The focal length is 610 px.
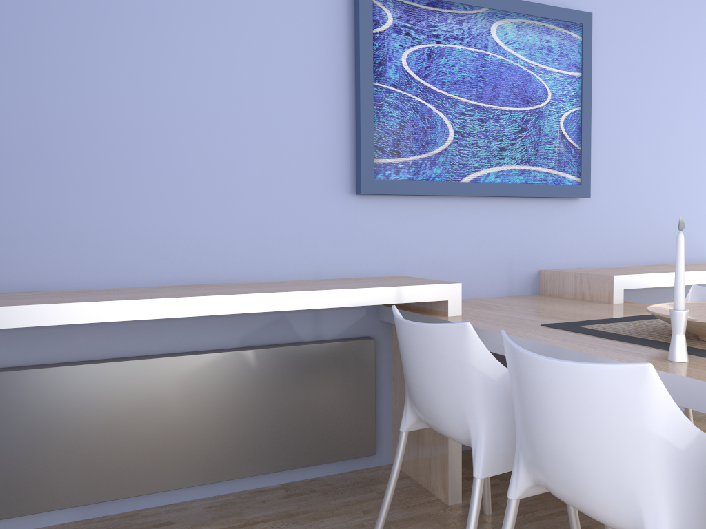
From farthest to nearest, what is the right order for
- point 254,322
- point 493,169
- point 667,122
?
point 667,122
point 493,169
point 254,322

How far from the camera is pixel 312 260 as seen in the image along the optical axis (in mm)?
2535

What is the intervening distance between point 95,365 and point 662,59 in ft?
10.4

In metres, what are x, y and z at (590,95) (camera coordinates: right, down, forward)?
(1.17, -0.83, 3.00)

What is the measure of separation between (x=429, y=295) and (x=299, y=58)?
1.10 metres

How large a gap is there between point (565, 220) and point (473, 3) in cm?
113

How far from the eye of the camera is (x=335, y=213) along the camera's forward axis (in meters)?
2.57

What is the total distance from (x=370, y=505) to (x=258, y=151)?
1.43 metres

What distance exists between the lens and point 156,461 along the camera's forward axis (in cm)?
224

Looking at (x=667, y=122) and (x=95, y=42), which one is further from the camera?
(x=667, y=122)

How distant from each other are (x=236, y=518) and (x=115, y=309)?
937mm

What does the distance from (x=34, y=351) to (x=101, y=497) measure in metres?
0.57

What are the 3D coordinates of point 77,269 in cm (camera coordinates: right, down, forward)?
(-98, 2, 218)

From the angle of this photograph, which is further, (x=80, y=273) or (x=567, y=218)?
(x=567, y=218)

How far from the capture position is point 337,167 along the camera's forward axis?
2561 millimetres

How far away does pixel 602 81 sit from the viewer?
3.13 meters

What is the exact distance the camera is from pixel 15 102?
6.82 ft

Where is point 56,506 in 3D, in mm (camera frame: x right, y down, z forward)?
(-1022, 837, 2111)

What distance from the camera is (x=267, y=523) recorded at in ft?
7.14

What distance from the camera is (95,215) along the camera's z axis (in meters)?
2.19

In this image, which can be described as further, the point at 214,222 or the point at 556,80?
the point at 556,80

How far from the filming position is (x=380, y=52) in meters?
2.54

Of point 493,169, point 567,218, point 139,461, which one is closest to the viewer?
point 139,461
